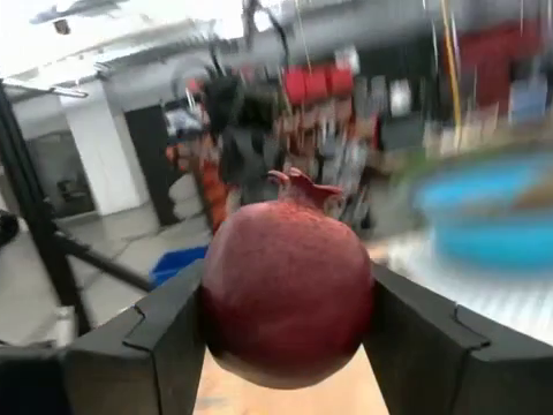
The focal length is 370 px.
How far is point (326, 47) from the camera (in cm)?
378.7
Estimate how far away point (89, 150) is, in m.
4.75
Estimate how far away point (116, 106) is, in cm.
453.2
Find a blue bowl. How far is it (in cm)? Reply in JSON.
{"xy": [525, 241], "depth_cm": 30.8}
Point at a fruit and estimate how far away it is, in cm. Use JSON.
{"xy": [288, 281], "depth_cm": 7.9}
